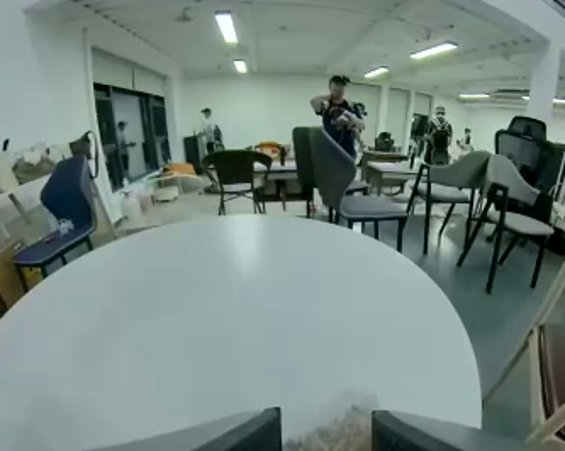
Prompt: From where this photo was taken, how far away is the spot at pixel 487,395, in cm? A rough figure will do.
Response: 61 cm

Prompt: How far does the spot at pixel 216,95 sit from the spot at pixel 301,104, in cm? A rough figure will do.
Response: 199 cm

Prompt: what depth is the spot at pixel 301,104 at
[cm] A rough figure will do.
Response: 614 cm

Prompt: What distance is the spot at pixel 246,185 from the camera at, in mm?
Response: 2127 mm

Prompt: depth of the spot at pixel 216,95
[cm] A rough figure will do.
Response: 604 cm

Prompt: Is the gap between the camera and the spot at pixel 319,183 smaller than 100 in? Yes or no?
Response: yes

